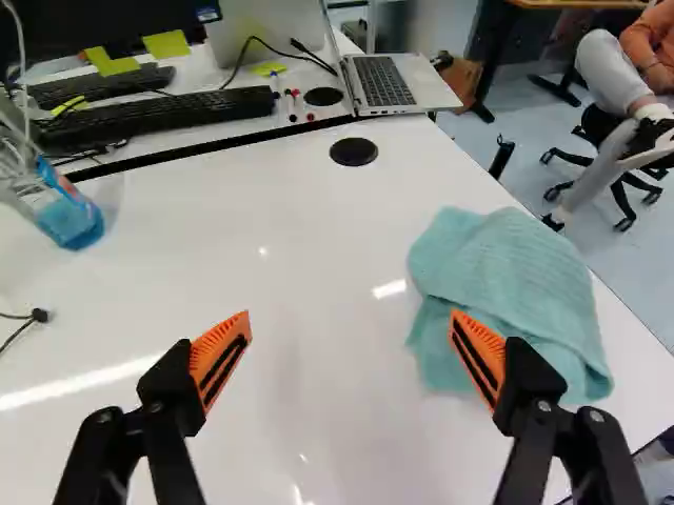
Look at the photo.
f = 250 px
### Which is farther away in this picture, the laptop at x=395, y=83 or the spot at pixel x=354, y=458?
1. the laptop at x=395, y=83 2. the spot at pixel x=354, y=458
1

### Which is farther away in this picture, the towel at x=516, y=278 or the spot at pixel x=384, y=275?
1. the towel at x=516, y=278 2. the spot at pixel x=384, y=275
2

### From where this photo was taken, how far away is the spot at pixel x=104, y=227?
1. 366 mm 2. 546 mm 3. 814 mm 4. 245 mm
1

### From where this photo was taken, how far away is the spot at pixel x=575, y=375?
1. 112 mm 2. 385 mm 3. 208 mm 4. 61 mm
3

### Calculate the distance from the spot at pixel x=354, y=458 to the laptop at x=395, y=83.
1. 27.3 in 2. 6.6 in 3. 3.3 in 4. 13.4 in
1

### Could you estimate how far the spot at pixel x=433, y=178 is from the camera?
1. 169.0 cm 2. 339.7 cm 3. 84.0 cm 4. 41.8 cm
4

